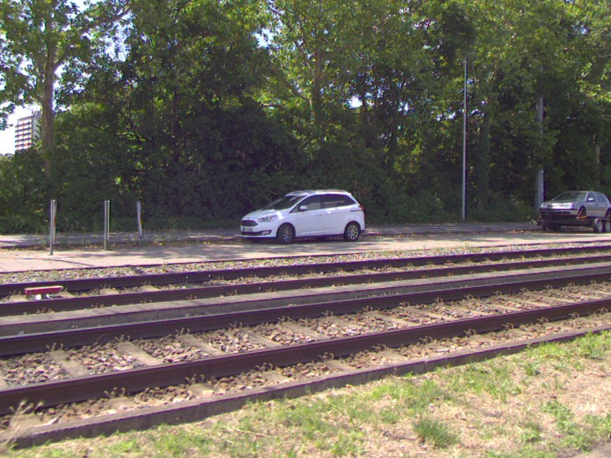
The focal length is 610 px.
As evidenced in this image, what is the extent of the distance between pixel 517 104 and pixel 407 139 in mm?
8486

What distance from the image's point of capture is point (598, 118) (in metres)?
40.6

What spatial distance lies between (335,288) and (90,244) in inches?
363

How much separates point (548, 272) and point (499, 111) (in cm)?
2797

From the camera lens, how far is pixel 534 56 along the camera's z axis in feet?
111

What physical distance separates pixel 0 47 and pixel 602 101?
3666cm

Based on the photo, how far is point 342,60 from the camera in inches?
1171

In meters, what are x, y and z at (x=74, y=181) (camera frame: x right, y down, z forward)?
(-8.01, -1.56, 20.43)

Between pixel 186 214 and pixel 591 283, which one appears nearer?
pixel 591 283

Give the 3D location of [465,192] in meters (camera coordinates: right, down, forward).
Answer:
(8.88, -2.02, 36.19)

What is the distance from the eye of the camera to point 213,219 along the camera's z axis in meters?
23.6

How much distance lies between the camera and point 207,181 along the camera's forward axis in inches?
939

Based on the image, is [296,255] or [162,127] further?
[162,127]

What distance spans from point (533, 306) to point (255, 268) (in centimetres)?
464

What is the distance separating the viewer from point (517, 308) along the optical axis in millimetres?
7586

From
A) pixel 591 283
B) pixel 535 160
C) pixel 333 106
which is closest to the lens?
pixel 591 283

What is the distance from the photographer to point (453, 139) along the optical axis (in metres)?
39.4

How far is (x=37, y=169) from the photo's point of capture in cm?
1987

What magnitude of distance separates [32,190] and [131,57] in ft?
19.4

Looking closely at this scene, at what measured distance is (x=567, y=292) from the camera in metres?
9.67

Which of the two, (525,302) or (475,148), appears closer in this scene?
(525,302)

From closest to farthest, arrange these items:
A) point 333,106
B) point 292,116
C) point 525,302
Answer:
point 525,302 < point 292,116 < point 333,106

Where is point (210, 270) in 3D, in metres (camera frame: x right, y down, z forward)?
(-1.62, 0.67, 10.32)
